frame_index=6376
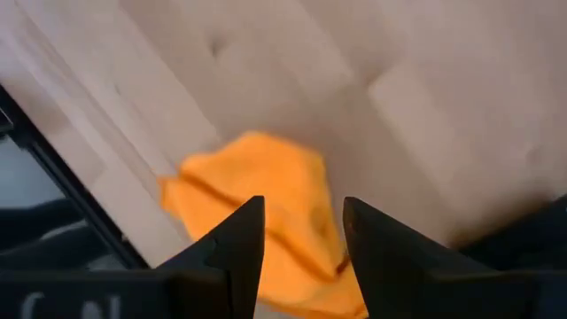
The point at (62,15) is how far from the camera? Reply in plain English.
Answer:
The point at (62,15) sits 12.6 inches from the camera.
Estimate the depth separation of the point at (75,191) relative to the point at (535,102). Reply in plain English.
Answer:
Along the viewing axis, the point at (75,191) lies beyond the point at (535,102) by 4.7 inches.
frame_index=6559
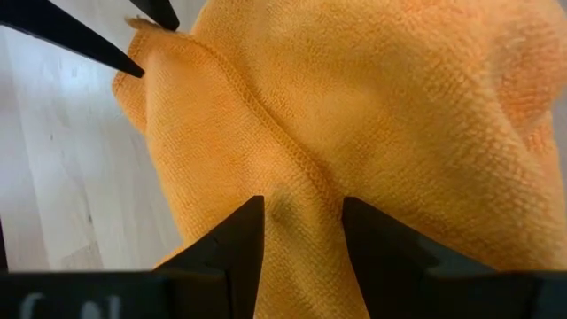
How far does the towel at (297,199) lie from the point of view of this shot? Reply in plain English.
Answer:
The distance from the camera to the towel at (297,199) comes out to 4.6 inches.
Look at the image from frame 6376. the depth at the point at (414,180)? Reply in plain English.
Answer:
Looking through the camera, the point at (414,180) is about 11.0 inches away.
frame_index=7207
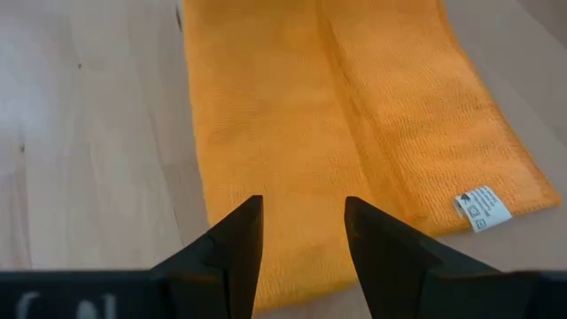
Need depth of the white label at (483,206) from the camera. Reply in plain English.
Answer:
The distance from the camera to the white label at (483,206) is 6.4 inches.
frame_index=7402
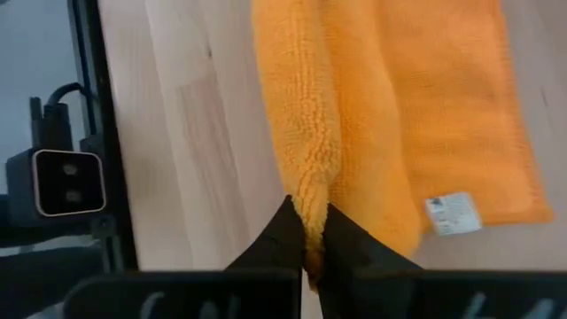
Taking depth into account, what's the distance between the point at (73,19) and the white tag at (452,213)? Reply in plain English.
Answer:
The vector from the point at (73,19) to the white tag at (452,213) has a length of 12.7 inches.
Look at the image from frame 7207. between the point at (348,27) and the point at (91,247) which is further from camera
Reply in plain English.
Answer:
When the point at (348,27) and the point at (91,247) are compared by camera distance, the farther is the point at (348,27).
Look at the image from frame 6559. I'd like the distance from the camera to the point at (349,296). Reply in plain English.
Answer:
From the lens, the point at (349,296) is about 4.3 inches away.
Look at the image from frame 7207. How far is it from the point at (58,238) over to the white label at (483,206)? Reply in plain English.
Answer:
distance from the point at (58,238) to the white label at (483,206) is roughly 10.6 inches
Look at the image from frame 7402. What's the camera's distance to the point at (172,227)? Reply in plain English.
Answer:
The camera depth at the point at (172,227) is 8.5 inches.
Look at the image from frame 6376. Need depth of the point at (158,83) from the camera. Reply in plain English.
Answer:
The distance between the lens and the point at (158,83) is 12.3 inches.
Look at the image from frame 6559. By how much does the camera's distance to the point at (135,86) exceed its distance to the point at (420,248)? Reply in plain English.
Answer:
From the viewpoint, the point at (135,86) is farther than the point at (420,248) by approximately 3.1 inches.
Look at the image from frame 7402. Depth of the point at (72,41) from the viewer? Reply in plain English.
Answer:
The camera depth at the point at (72,41) is 9.6 inches.
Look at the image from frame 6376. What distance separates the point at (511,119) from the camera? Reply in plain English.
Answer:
The camera is separated from the point at (511,119) by 9.9 inches.
